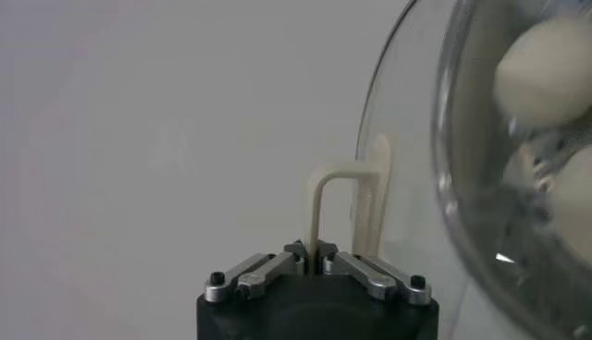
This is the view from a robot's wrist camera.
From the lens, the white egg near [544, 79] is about 19.1 centimeters away.
